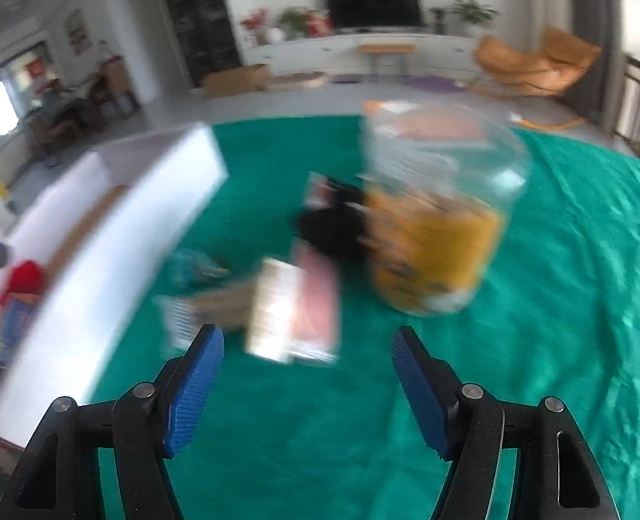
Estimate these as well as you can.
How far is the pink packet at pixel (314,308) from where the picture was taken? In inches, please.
9.0 inches
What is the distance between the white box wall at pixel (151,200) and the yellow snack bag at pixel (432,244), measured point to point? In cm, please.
30.9 centimeters
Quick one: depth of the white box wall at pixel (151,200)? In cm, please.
32.0 centimeters
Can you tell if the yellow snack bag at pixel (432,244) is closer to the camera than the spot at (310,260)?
Yes
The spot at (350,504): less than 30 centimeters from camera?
Yes
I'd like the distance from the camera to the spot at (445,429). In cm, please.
6.4 centimeters
